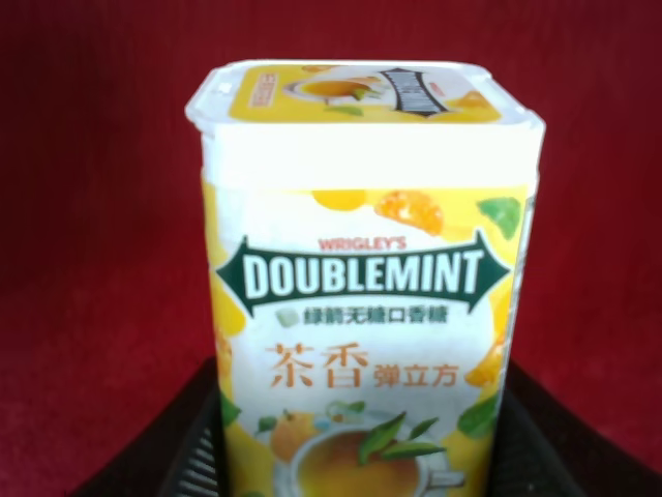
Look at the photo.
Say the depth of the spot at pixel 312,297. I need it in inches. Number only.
3.1
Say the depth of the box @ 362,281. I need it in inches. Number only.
3.0
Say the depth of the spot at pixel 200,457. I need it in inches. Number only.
3.3
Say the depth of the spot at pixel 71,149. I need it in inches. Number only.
10.4
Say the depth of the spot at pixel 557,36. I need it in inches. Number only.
9.8
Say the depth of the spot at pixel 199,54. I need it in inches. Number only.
10.1
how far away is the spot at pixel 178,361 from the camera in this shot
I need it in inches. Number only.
10.8
